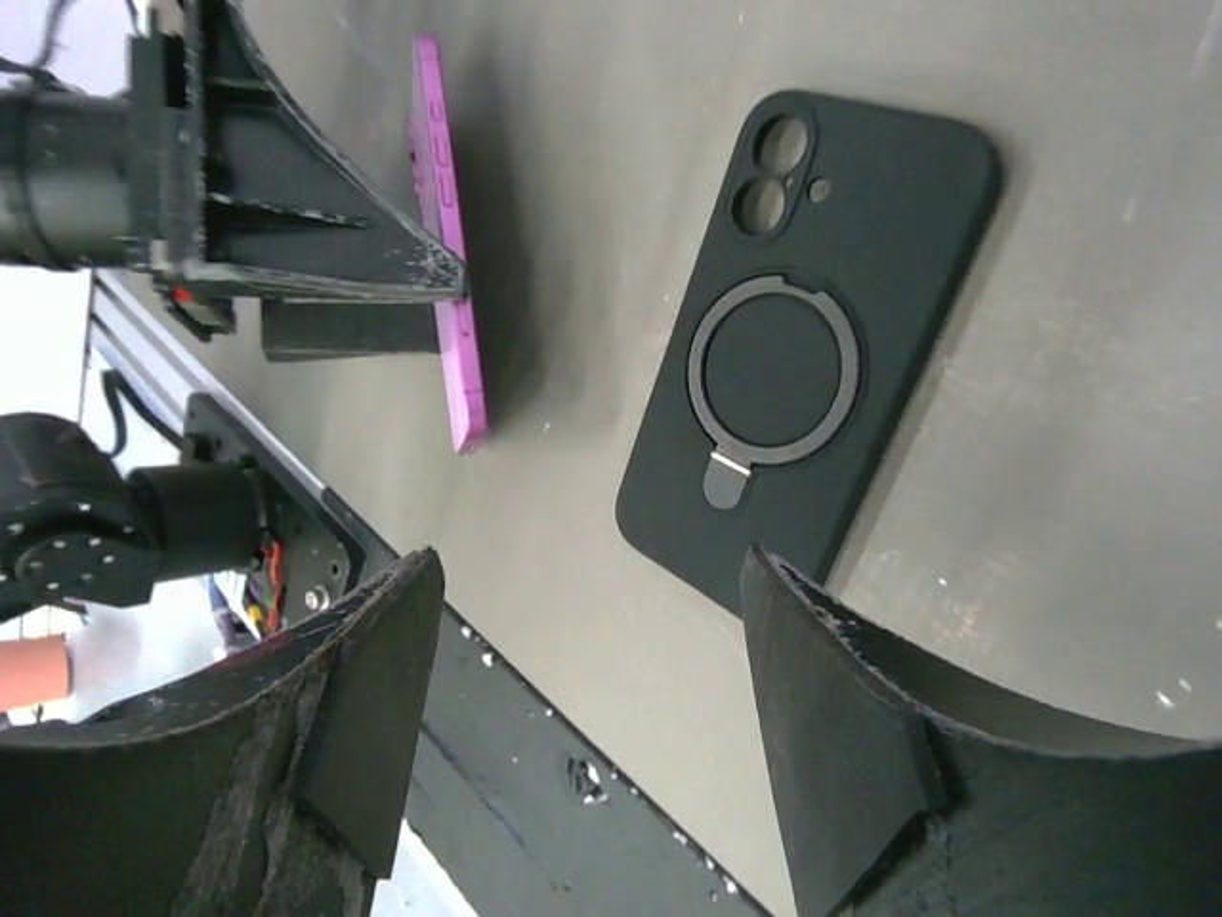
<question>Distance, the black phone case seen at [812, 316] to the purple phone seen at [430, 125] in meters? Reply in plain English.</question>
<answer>Straight line: 0.147 m.</answer>
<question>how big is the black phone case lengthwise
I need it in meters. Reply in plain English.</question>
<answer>Around 0.149 m, longest side.</answer>
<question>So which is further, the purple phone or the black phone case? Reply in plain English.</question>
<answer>The purple phone lies farther out.</answer>
